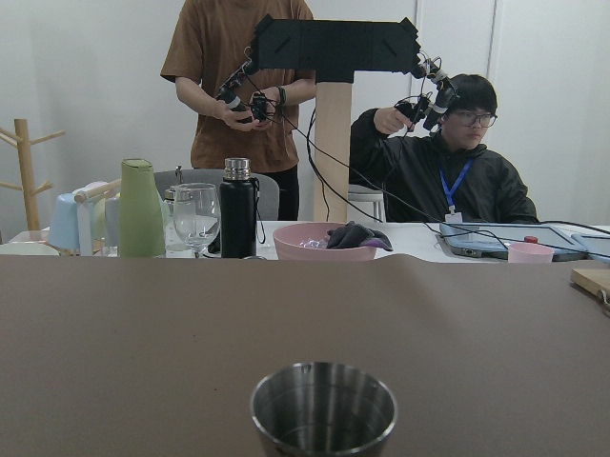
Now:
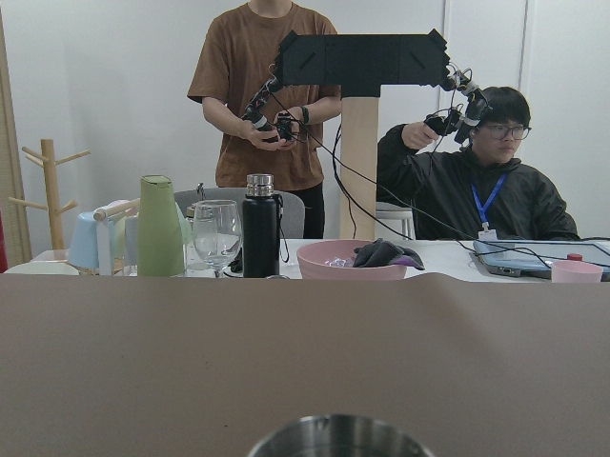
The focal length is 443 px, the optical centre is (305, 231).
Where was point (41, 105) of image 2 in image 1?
[6, 80]
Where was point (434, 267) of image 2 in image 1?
[402, 248]
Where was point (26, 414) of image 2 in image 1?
[31, 382]
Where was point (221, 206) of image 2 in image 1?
[201, 189]
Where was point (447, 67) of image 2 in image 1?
[418, 55]
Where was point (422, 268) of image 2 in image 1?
[391, 249]
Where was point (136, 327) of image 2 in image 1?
[125, 304]
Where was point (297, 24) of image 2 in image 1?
[273, 7]
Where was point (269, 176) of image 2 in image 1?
[246, 160]
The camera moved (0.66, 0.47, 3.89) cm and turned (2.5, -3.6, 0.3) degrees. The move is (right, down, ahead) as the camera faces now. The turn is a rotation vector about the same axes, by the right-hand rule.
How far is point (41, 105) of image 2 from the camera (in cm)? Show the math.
In image 1: (6, 80)
Lens distortion: small
Without the rotation = (6, 80) rotated by (-2.5, 3.6, -0.3) degrees = (48, 108)
Disparity in x = 48 - 41 = 7 px, too small to triangulate
Depth by eye ~ 246.6 cm
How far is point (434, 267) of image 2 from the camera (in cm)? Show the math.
In image 1: (402, 248)
Lens distortion: small
Without the rotation = (402, 248) rotated by (-2.5, 3.6, -0.3) degrees = (432, 267)
Disparity in x = 432 - 434 = -2 px, too small to triangulate
Depth by eye ~ 103.4 cm
